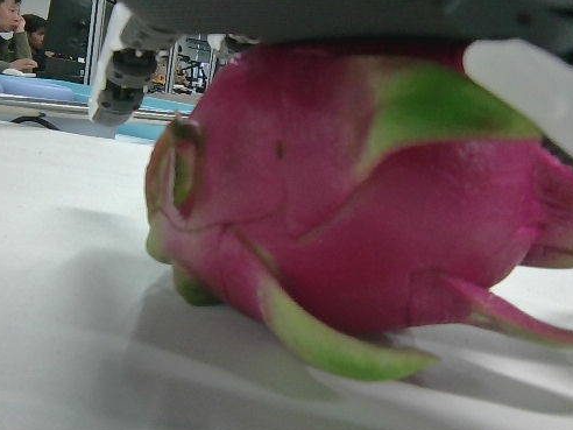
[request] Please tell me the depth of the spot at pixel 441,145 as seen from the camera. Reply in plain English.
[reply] The estimated depth of the spot at pixel 441,145 from the camera is 0.12 m.
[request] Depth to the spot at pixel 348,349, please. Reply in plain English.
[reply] In this image, the depth of the spot at pixel 348,349 is roughly 0.13 m.
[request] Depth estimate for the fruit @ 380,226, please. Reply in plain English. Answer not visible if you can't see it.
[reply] In camera coordinates, the fruit @ 380,226 has a depth of 0.13 m.
